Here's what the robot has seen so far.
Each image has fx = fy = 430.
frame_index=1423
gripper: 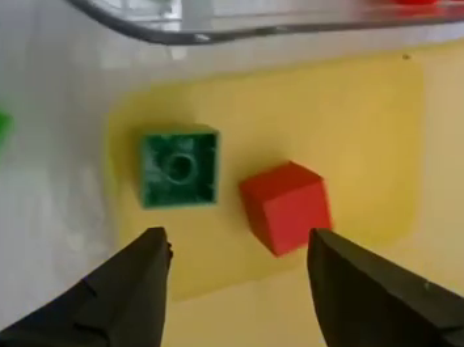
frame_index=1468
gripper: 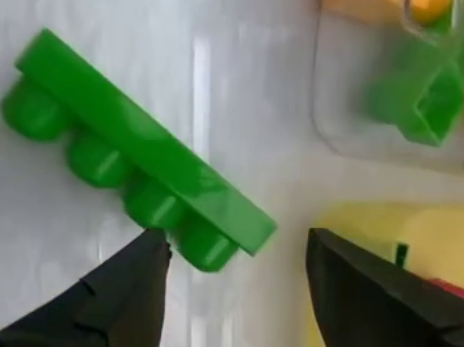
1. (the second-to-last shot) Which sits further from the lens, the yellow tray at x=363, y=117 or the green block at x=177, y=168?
The yellow tray
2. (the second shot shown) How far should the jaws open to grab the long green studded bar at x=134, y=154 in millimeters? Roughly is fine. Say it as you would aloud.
Thirty-four millimetres
